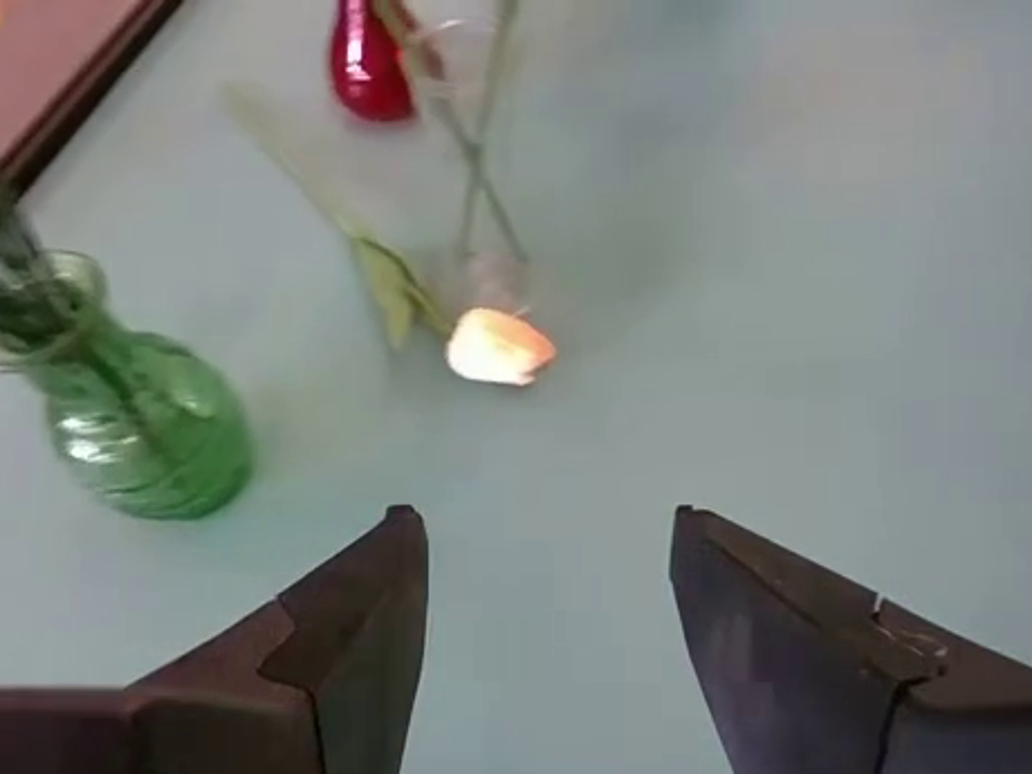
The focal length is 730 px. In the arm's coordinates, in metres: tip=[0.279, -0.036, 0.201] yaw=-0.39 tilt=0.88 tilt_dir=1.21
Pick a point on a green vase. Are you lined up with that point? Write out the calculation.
Green vase: pixel (151, 440)
Where the gripper would land, going straight down: (536, 725)
Offset right in the picture ≈ -0.151 m
Offset up in the picture ≈ 0.097 m
Picture right, in the arm's axes = (cos(yaw), sin(yaw)) = (cos(-0.39), sin(-0.39)) = (0.925, -0.380)
Picture up, in the arm's axes = (-sin(yaw), cos(yaw)) = (0.380, 0.925)
Move = offset right × picture right + offset up × picture up = -0.151 × (0.925, -0.380) + 0.097 × (0.380, 0.925) = (-0.103, 0.147) m
Target = tip + move = (0.279, -0.036) + (-0.103, 0.147) = (0.176, 0.111) m
Distance to move = √((-0.103)² + 0.147²) = 0.179 m
Lined up (within 0.02 m)? 0.179 ≥ 0.02, so no
